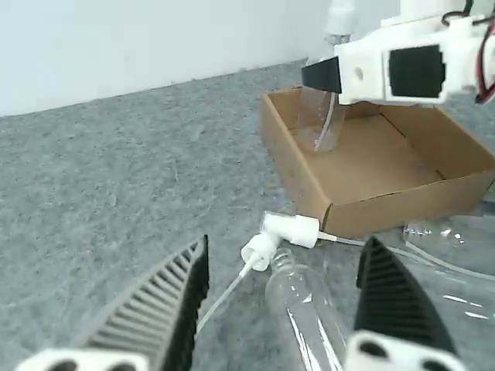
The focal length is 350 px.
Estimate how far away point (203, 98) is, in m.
0.39
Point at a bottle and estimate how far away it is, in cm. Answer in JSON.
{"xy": [305, 313], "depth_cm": 22.6}
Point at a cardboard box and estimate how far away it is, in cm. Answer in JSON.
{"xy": [403, 165], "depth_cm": 32.8}
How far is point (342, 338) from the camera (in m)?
0.21
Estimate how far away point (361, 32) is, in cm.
50.1
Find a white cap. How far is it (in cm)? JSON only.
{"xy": [258, 251], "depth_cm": 24.9}
